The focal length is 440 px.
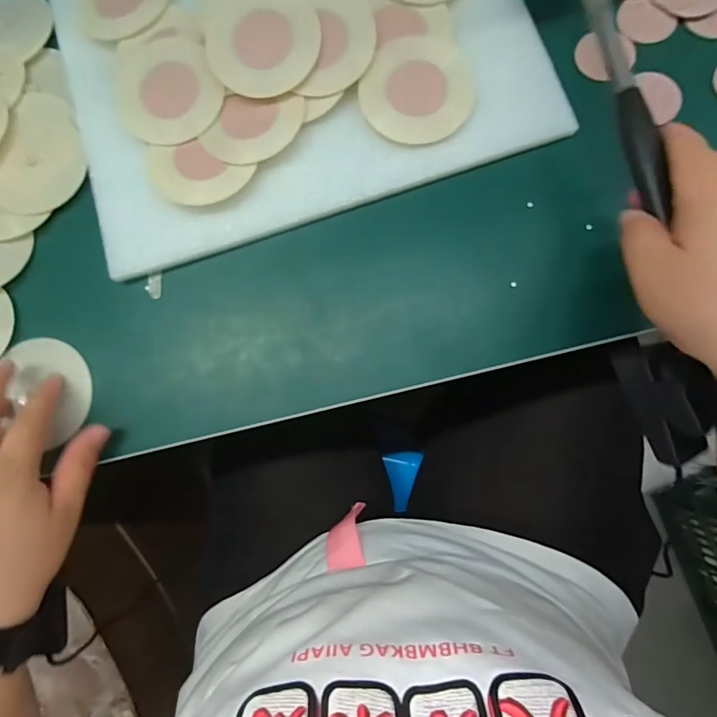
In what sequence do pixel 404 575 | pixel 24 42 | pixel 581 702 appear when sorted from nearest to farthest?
pixel 581 702 < pixel 404 575 < pixel 24 42

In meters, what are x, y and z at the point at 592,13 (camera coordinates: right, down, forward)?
(0.157, -0.234, 0.297)

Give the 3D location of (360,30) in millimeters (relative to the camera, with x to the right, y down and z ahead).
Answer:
(1, -249, 326)

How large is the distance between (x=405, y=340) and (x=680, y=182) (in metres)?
0.18

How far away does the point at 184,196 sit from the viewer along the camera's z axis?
0.33m

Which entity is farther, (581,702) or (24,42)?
(24,42)

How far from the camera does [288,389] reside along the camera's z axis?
0.33 metres

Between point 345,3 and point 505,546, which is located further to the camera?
point 505,546

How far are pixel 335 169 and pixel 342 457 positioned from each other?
340 millimetres

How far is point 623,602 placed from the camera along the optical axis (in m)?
0.39

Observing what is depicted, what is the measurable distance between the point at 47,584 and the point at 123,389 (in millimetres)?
135

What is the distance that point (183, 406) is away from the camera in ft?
1.08

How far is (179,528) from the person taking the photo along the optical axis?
0.73 metres

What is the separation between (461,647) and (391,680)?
43 millimetres

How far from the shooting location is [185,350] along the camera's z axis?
0.34 metres

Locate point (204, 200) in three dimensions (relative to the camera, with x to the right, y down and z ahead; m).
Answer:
(-0.119, -0.122, 0.329)

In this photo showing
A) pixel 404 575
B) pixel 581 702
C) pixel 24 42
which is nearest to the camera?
pixel 581 702

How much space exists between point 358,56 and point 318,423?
1.233ft

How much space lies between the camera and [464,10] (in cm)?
33.6

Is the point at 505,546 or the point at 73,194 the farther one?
the point at 505,546

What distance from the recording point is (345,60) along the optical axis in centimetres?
32.8

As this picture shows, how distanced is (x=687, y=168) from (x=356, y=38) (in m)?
0.24

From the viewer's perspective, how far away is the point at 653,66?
1.124 feet
